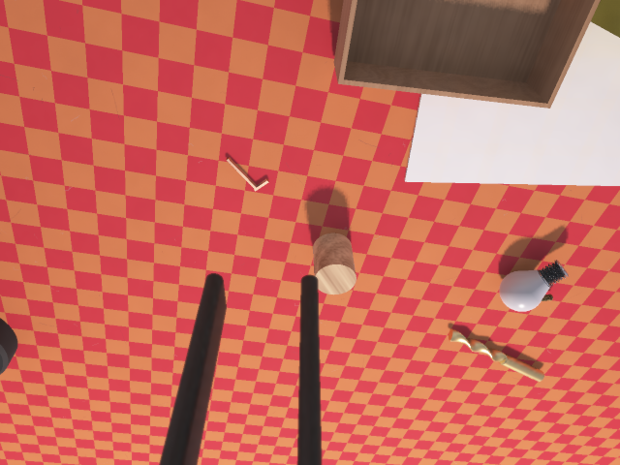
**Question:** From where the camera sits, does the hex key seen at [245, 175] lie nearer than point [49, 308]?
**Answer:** Yep.

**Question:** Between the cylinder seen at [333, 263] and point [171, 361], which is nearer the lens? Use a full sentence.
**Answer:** Between the cylinder seen at [333, 263] and point [171, 361], the nearer to the camera turns out to be the cylinder seen at [333, 263].

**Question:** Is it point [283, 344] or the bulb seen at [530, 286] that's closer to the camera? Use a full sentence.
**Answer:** Between point [283, 344] and the bulb seen at [530, 286], the one more in the foreground is the bulb seen at [530, 286].

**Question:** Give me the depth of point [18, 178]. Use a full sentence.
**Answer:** Seen from the camera, point [18, 178] lies at a depth of 13.3 in.

